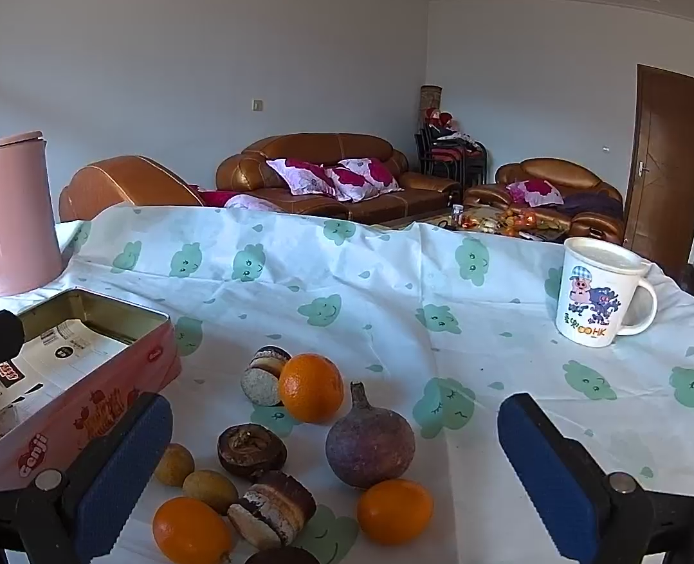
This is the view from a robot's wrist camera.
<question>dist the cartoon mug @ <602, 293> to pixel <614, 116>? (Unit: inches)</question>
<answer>It's about 165.1 in.</answer>
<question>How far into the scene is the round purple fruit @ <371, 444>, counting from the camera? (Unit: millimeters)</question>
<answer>Roughly 191 mm from the viewpoint.</answer>
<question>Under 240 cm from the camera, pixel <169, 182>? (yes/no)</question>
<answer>Yes.</answer>
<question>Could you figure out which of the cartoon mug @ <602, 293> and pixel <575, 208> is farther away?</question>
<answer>Pixel <575, 208>, by depth.</answer>
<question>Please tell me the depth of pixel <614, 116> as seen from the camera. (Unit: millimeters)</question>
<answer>I'd estimate 3169 mm.</answer>
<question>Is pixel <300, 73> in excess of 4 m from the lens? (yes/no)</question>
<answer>No.</answer>
